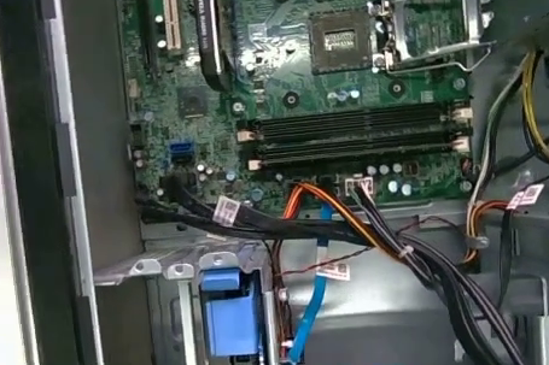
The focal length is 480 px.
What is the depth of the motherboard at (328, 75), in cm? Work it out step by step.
Real span ≈ 24.8 cm
Opposite edges: (124, 75), (467, 75)
Apparent span = 467 - 124 = 343 px
Depth = focal length · real span / apparent span = 480 · 24.8 / 343 = 34.7 cm
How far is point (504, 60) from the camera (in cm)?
33.7
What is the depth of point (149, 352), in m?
0.365
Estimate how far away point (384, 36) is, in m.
0.337
